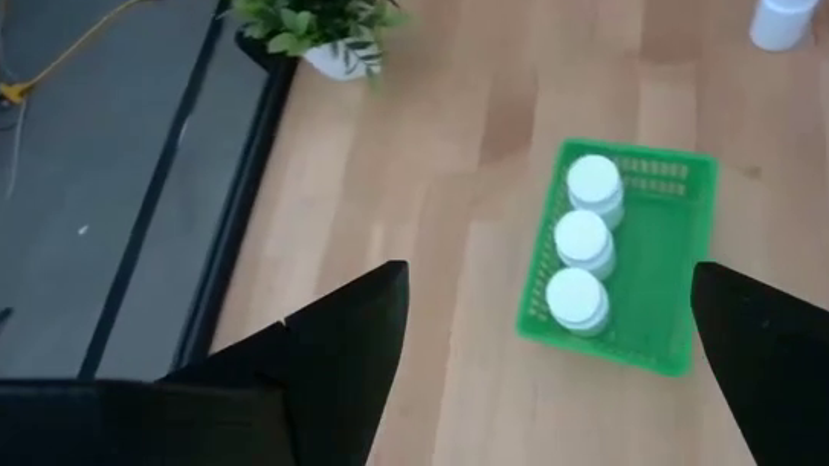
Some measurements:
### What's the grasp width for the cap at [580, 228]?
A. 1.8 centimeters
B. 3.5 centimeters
B

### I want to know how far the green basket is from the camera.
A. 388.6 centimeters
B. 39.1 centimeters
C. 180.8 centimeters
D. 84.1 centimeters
B

